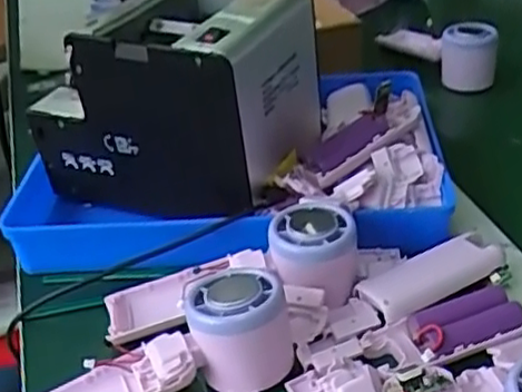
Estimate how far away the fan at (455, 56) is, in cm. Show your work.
Opposite edges: (375, 41), (498, 34)
Physical size ≈ 13.3 cm
Size in the image = sqrt((498 - 375)^2 + (41 - 34)^2) = 123 px
Focal length ≈ 730 px
Depth = focal length * physical size / size in the image = 730 * 13.3 / 123 = 78.9 cm
